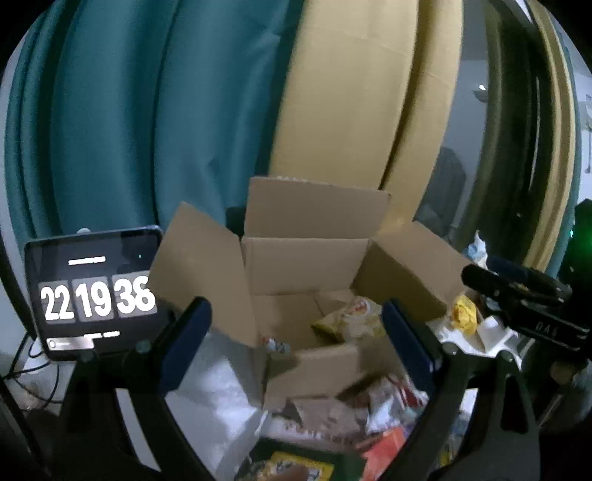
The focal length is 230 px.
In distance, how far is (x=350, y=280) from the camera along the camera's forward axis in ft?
1.614

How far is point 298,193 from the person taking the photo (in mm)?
348

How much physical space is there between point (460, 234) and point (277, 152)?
1.175 m

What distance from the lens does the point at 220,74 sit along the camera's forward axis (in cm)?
22.7

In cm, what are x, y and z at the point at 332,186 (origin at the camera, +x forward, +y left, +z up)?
(35.5, -6.1, 8.4)

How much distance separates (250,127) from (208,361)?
14.53 inches

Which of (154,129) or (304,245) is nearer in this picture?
(154,129)

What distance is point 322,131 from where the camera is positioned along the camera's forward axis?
30.9 cm

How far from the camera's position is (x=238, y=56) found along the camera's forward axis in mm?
238

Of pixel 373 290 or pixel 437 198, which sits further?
pixel 437 198

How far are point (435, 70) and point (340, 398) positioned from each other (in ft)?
1.691

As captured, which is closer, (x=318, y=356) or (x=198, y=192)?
(x=318, y=356)

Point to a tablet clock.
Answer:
(98, 292)

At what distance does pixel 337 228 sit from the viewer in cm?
41.5

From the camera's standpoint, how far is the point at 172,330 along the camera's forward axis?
0.254 ft

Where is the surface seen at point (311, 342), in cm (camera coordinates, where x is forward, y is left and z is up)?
(34.8, -2.8, -17.0)

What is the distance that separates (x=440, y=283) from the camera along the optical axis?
0.310 meters

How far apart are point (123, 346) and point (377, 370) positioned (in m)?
0.338
